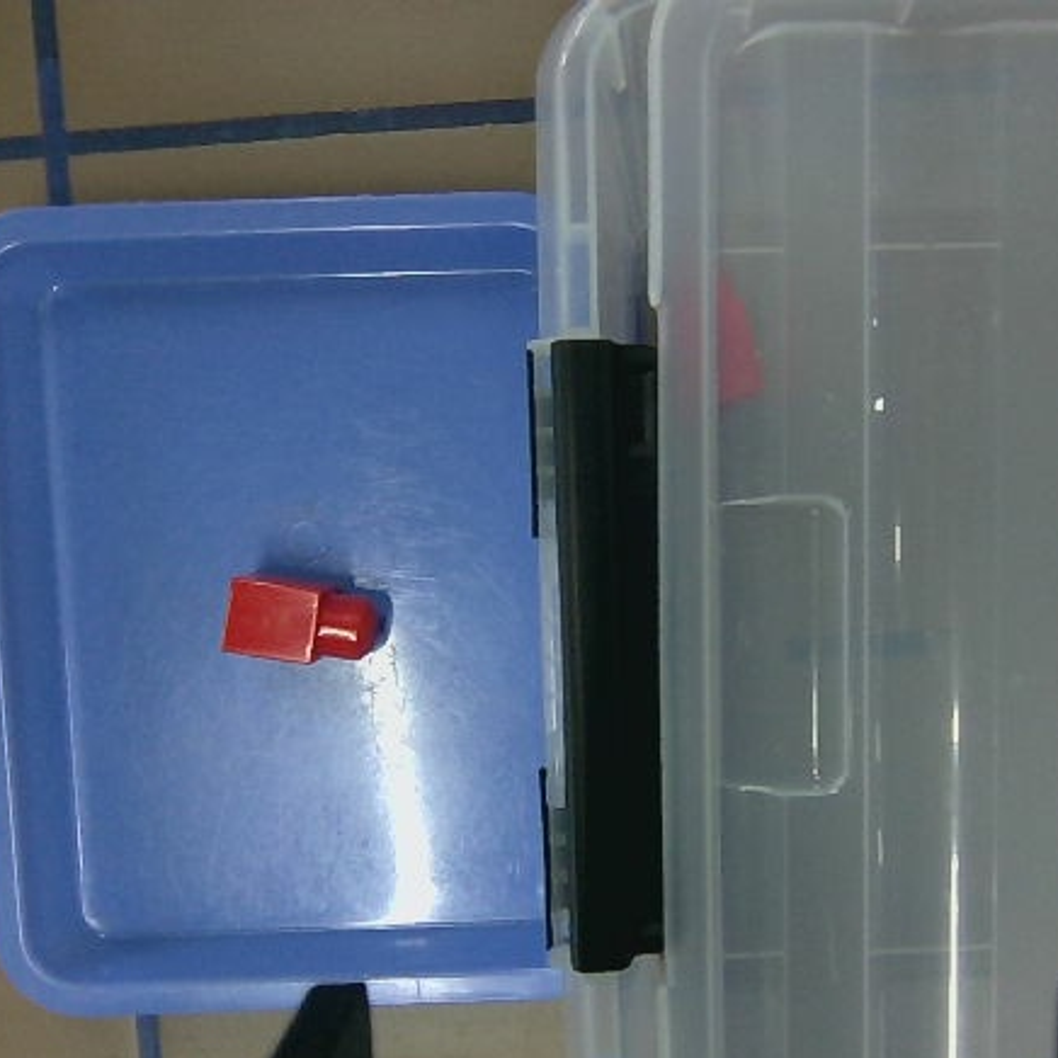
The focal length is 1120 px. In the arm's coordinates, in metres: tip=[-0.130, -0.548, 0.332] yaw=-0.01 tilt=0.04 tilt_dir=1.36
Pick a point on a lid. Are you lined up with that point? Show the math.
Lid: at (217, 394)
Spot straight below the gripper: (657, 671)
Gap right in the picture ≈ -0.187 m
Gap up in the picture ≈ 0.120 m
Picture right, in the arm's axes = (cos(yaw), sin(yaw)) = (cos(-0.01), sin(-0.01)) = (1.000, -0.010)
Picture up, in the arm's axes = (-sin(yaw), cos(yaw)) = (0.010, 1.000)
Move = gap right × picture right + gap up × picture up = -0.187 × (1.000, -0.010) + 0.120 × (0.010, 1.000) = (-0.186, 0.122) m
Target = tip + move = (-0.130, -0.548) + (-0.186, 0.122) = (-0.316, -0.426) m
Length of the move = √((-0.186)² + 0.122²) = 0.222 m
Lined up (within 0.02 m)? 0.222 ≥ 0.02, so no
